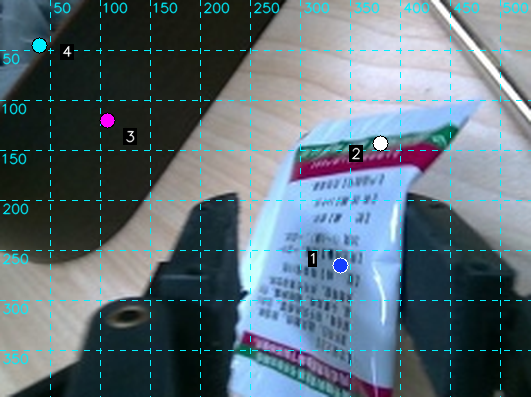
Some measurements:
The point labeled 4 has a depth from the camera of sixteen centimetres.
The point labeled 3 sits fifteen centimetres from the camera.
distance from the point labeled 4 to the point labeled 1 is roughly thirteen centimetres
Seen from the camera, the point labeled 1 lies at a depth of ten centimetres.
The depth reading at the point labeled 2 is ten centimetres.
